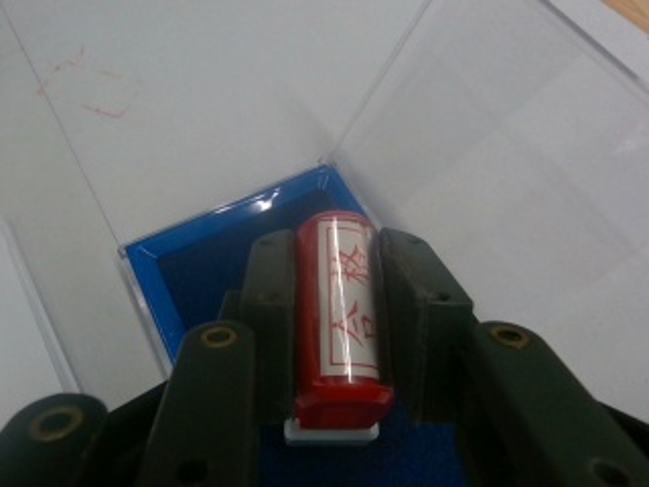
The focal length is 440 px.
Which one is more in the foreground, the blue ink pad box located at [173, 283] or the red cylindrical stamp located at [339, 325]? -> red cylindrical stamp
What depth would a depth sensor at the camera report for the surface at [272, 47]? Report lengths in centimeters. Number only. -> 22.3
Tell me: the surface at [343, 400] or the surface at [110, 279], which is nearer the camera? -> surface at [343, 400]
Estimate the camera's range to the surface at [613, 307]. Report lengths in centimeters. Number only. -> 17.7
